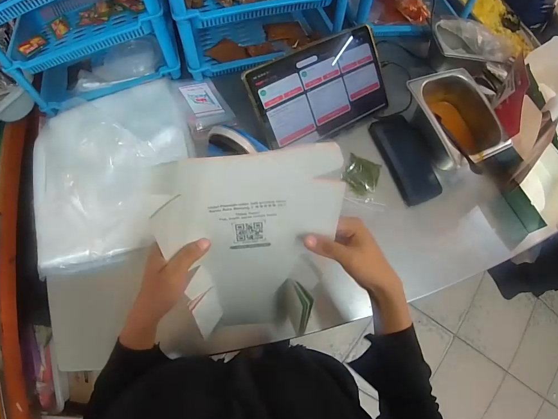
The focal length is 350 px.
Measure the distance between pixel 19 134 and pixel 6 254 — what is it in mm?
298

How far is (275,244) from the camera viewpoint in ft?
1.172

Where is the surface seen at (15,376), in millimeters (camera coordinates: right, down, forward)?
(-507, 350, 484)

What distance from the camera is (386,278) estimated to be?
1.148 feet

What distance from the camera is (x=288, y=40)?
0.653 m

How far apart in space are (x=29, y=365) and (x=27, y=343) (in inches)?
2.80

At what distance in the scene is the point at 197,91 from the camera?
59.0cm

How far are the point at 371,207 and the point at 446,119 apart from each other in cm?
23.9

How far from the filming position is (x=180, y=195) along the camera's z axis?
0.282 metres

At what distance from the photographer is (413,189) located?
1.893 feet

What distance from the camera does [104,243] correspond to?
0.500 metres

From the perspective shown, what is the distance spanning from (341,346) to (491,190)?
899mm

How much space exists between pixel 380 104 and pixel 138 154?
439 mm

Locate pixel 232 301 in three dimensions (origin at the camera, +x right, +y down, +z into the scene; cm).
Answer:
(-6.0, 12.5, 45.4)

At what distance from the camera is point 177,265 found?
0.997 ft

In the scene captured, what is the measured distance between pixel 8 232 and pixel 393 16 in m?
0.972

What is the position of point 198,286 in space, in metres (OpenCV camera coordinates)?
(-0.088, 0.087, 0.375)

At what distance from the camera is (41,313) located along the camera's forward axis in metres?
0.856
